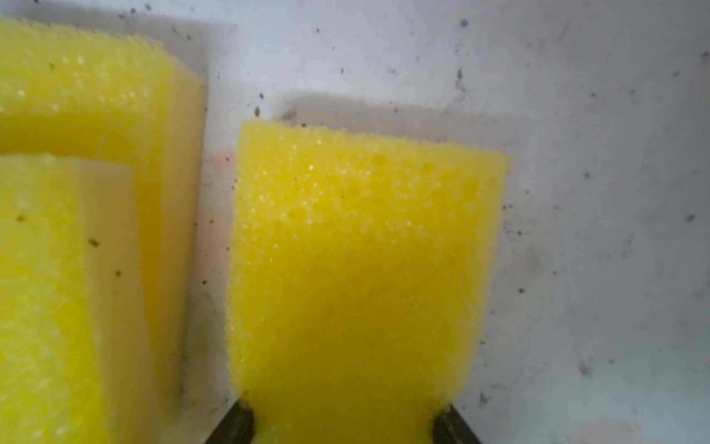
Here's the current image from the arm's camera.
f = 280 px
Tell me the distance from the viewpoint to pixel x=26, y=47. 68 mm
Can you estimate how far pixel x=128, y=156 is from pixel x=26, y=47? 36 mm
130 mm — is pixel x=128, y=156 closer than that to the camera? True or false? true
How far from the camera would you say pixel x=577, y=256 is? 94 mm
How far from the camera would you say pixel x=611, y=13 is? 89 mm
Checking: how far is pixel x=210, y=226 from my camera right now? 92 mm
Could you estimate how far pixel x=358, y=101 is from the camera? 90 mm
